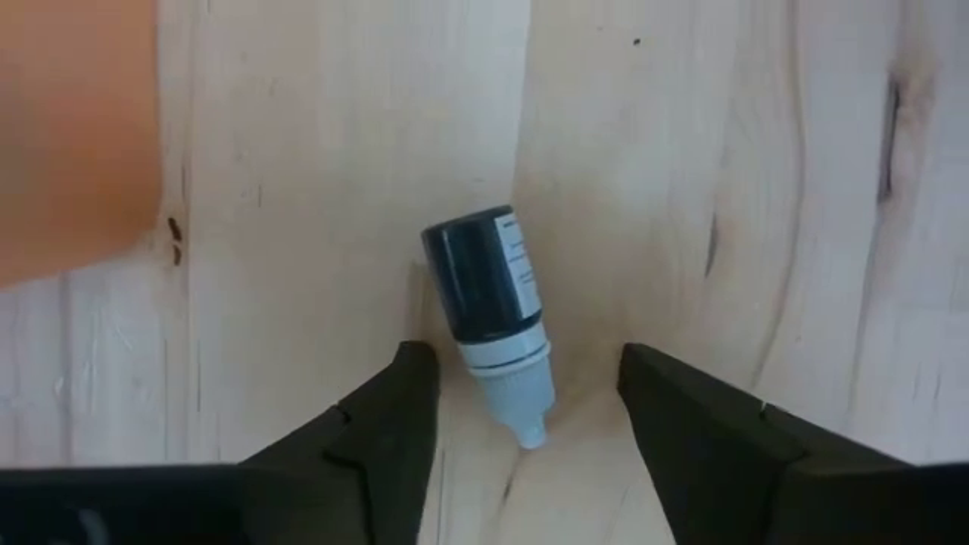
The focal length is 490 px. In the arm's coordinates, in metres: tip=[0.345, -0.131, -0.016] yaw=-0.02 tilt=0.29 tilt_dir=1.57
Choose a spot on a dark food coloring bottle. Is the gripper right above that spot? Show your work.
Dark food coloring bottle: at (488, 303)
Spot straight below the gripper: (534, 360)
Offset right in the picture ~ -0.010 m
Offset up in the picture ~ 0.015 m
Picture right, in the arm's axes = (cos(yaw), sin(yaw)) = (cos(-0.02), sin(-0.02)) = (1.000, -0.020)
Picture up, in the arm's axes = (-sin(yaw), cos(yaw)) = (0.020, 1.000)
Move = offset right * picture right + offset up * picture up = -0.010 * (1.000, -0.020) + 0.015 * (0.020, 1.000) = (-0.010, 0.015) m
Goal = tip + move = (0.345, -0.131) + (-0.010, 0.015) = (0.335, -0.116) m
Distance to move = sqrt((-0.010)**2 + 0.015**2) = 0.018 m
Lined up (within 0.02 m)? 0.018 < 0.02, so yes
